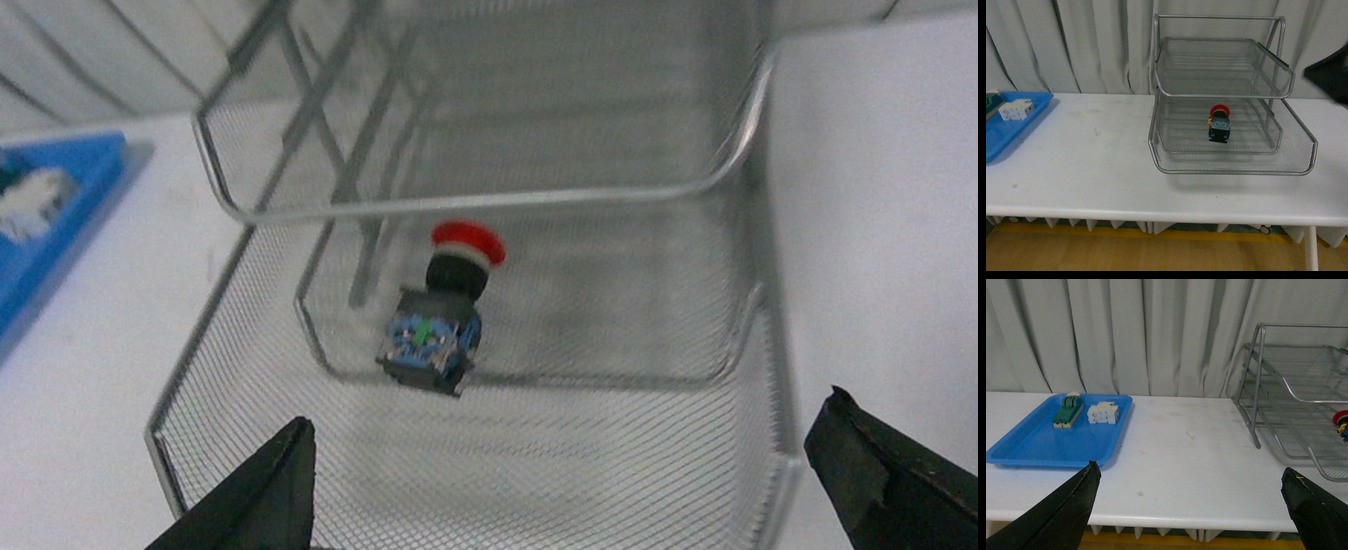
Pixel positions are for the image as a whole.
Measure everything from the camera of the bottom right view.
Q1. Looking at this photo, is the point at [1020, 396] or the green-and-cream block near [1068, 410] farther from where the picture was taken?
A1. point at [1020, 396]

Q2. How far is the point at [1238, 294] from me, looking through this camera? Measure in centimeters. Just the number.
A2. 57.8

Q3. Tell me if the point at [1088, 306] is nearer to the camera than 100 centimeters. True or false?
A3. True

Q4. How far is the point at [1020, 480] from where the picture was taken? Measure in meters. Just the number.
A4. 0.445

